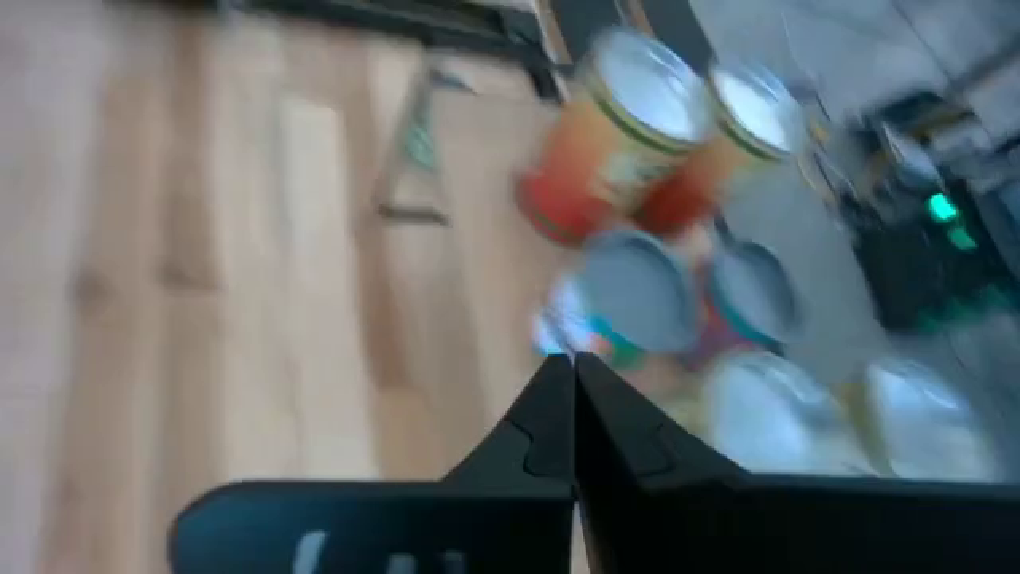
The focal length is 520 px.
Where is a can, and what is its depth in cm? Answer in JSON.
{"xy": [635, 120], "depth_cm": 22.9}
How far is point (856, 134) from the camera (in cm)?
250.7
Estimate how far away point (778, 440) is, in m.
0.180
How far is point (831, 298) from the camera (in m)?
1.997
